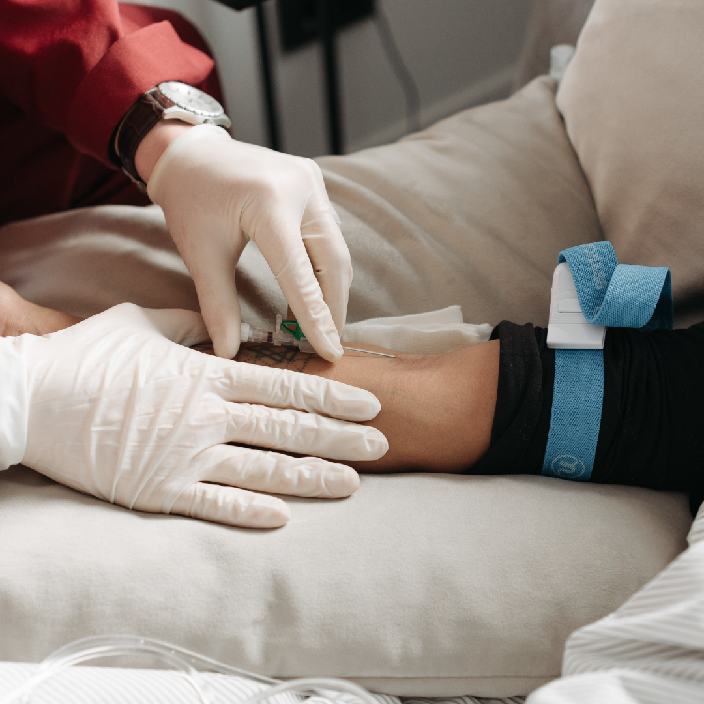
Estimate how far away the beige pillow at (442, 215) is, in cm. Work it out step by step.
Edge pixels: (330, 199), (594, 201)
Real size: about 16.4 cm
Size in the image = sqrt((594 - 330)^2 + (201 - 199)^2) = 264 px
Focal length: about 1350 px
Distance from the camera = focal length * real size / size in the image = 1350 * 16.4 / 264 = 83.9 cm
